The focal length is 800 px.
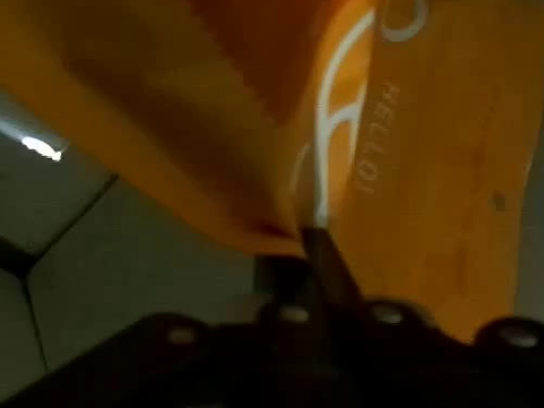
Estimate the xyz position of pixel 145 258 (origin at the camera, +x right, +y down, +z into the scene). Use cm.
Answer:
(-7.1, 3.0, 44.4)

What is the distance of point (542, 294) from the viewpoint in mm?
312

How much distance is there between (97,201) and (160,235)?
0.243 feet

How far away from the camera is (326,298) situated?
139 millimetres

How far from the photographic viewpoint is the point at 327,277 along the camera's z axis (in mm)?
145

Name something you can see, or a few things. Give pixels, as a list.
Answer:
- orange sachet [138,4]

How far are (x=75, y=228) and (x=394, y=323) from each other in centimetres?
39.1

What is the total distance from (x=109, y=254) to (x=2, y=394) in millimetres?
106

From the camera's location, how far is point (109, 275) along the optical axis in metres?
0.453

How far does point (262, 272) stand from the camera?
156 mm

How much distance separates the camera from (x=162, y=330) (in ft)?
0.388

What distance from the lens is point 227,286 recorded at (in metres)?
0.403

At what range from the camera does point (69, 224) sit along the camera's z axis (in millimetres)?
499

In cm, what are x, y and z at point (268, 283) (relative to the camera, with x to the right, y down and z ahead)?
(-0.1, 1.5, 14.9)

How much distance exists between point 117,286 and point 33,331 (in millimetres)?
65
